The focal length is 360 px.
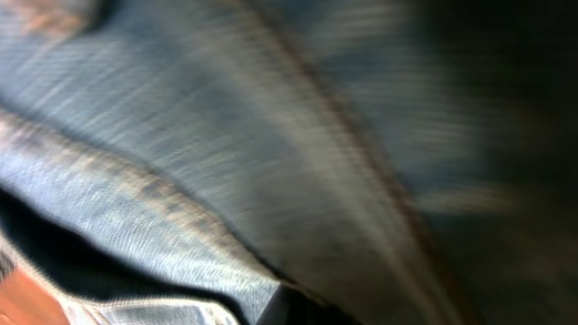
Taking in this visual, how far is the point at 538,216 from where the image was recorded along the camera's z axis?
0.216ft

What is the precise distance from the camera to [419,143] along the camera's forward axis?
0.068 m

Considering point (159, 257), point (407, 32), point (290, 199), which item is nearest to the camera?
point (407, 32)

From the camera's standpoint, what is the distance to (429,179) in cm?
7.0

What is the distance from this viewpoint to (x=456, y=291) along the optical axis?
0.076 m

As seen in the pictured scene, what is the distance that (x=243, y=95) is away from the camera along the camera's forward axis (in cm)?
7.7

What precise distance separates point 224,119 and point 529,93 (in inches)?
2.35

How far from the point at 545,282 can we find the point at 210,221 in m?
0.078

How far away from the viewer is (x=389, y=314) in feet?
0.266

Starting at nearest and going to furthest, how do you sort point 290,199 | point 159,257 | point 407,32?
point 407,32 → point 290,199 → point 159,257

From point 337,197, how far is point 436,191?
0.020 metres

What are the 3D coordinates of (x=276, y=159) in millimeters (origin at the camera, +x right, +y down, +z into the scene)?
(-3, -1, 80)

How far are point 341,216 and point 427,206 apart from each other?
1.8 centimetres

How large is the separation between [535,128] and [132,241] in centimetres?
11.3

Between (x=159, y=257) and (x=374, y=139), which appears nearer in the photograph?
(x=374, y=139)

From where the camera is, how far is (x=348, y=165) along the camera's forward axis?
7.5 cm

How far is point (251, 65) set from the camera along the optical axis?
0.240ft

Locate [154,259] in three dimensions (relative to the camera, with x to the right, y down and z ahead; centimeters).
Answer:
(-4.3, 3.1, 11.5)

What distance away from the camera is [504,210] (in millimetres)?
68

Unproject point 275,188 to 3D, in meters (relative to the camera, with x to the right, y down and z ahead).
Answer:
(-0.003, 0.006, 0.084)

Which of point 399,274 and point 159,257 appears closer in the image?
point 399,274

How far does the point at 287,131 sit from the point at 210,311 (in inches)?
2.70

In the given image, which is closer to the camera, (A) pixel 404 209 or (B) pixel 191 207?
(A) pixel 404 209
